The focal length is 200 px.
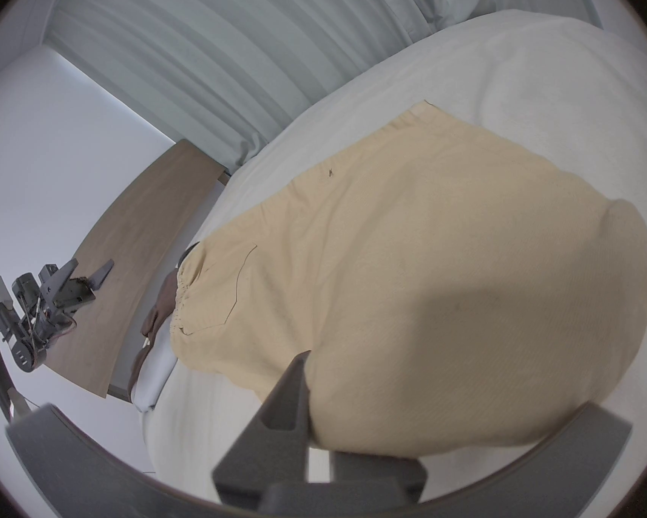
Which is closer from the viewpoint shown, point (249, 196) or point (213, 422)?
point (213, 422)

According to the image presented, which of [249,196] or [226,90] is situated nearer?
[249,196]

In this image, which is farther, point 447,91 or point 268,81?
point 268,81

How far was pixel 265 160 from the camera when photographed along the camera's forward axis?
724 millimetres

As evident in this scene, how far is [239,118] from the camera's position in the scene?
3.192ft

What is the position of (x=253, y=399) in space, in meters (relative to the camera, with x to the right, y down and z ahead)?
(-0.056, 0.114, 0.133)

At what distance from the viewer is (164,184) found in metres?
0.89

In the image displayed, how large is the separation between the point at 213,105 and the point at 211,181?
48.5 centimetres

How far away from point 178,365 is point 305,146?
0.55 meters

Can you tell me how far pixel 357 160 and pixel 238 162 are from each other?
1.28m

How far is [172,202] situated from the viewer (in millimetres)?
914

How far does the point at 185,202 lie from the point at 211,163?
1.286 ft

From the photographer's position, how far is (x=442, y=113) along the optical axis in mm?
149

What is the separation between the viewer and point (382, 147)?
17.7 centimetres

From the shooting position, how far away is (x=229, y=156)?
3.712 ft

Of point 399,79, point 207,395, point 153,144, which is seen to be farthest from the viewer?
point 153,144

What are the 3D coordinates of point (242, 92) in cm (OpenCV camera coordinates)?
(-45.7, -94.5, 84.3)

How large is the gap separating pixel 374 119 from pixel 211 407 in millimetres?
450

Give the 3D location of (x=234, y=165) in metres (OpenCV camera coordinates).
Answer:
(-0.606, -0.636, 1.183)

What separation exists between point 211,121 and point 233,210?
0.90 metres

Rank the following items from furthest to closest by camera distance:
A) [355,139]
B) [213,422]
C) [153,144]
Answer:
[153,144] → [355,139] → [213,422]

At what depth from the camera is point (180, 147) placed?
100.6 centimetres

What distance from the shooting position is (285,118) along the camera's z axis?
3.173 ft
